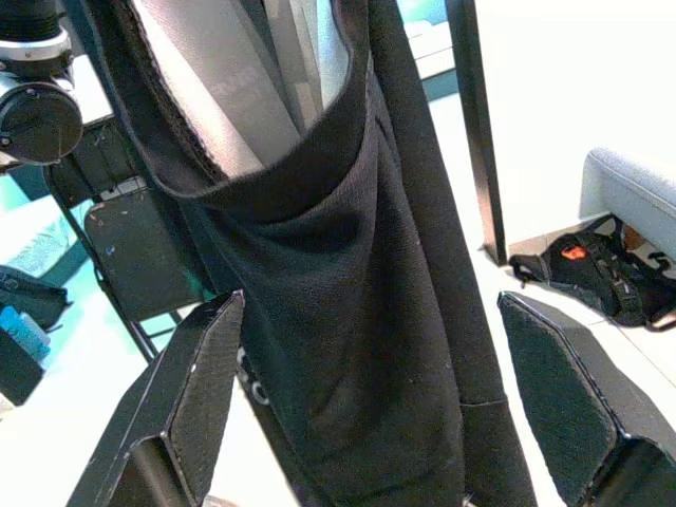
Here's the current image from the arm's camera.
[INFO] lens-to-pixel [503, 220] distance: 122.2 cm
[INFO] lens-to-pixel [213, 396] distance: 8.5 cm
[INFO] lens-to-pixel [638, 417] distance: 6.9 cm
